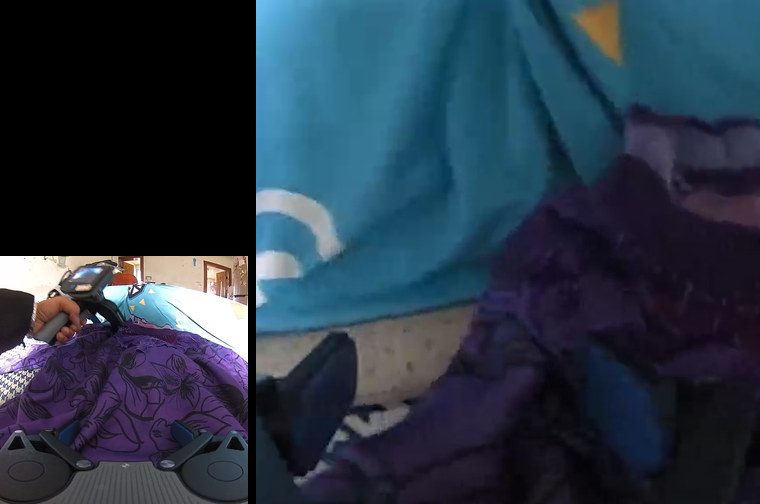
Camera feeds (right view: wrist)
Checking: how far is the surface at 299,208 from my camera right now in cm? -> About 19.8 centimeters.
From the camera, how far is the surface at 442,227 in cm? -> About 20.1 centimeters.
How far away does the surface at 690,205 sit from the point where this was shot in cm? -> About 18.2 centimeters.
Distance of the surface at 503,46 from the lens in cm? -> About 17.6 centimeters.
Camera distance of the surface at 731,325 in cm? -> About 17.9 centimeters.
